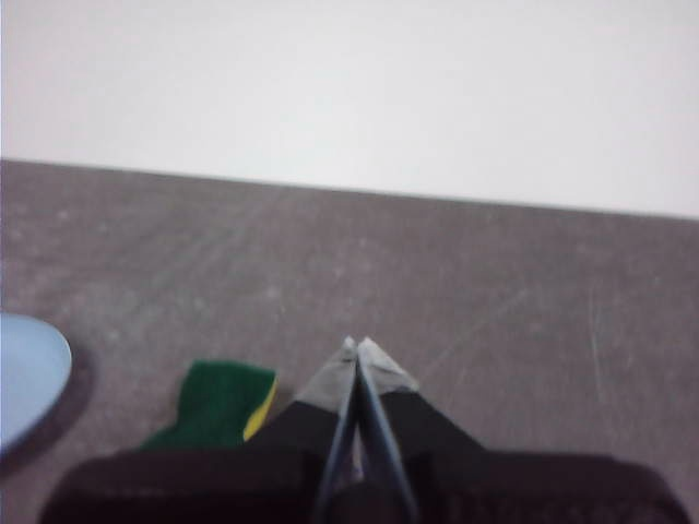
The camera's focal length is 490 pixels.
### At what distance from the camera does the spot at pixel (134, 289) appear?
approximately 52.9 cm

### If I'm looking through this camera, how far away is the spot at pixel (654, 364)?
approximately 45.1 cm

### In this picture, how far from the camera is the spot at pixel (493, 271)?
approximately 59.1 cm

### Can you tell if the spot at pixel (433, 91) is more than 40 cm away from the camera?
yes

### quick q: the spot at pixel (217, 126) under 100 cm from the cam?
yes

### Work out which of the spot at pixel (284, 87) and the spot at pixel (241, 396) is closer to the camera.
the spot at pixel (241, 396)

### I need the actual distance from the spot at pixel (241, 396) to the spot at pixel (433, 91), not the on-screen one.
approximately 54.4 cm

